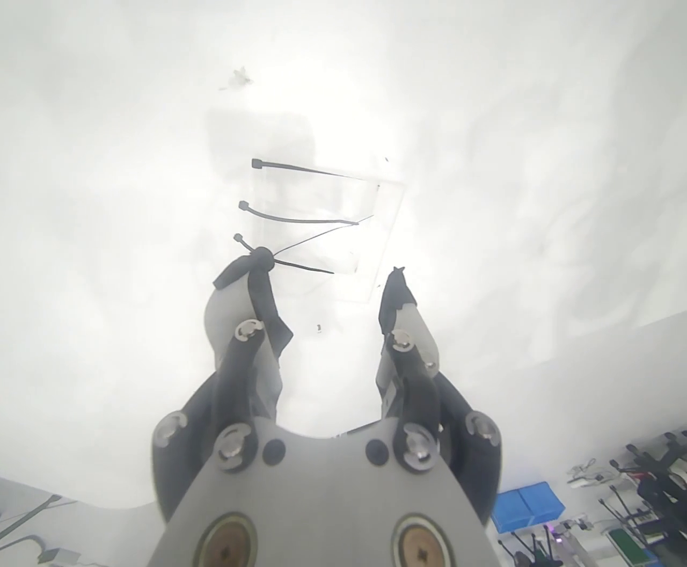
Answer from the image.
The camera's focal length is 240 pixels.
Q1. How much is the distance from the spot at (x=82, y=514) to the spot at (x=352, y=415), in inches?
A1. Roughly 112.4 in.

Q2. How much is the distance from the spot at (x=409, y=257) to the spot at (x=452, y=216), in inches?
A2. Roughly 2.0 in.

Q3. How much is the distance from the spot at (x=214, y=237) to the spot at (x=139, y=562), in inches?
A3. Roughly 156.5 in.

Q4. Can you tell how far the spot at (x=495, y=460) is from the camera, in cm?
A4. That's 6.7 cm.

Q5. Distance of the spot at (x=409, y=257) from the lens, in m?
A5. The depth is 0.225 m.

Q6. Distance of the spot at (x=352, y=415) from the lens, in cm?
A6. That's 34.4 cm.

